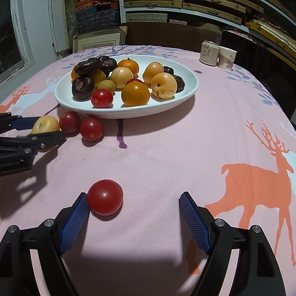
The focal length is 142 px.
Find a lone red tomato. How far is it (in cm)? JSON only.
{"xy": [105, 197], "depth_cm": 10.3}
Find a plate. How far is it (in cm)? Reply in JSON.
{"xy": [189, 92], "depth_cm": 17.8}
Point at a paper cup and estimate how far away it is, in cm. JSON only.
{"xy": [226, 57], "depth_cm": 32.0}
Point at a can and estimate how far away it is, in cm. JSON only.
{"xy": [209, 52], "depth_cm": 33.1}
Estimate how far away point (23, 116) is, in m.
0.22
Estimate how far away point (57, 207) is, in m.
0.12
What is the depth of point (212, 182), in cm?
13.0
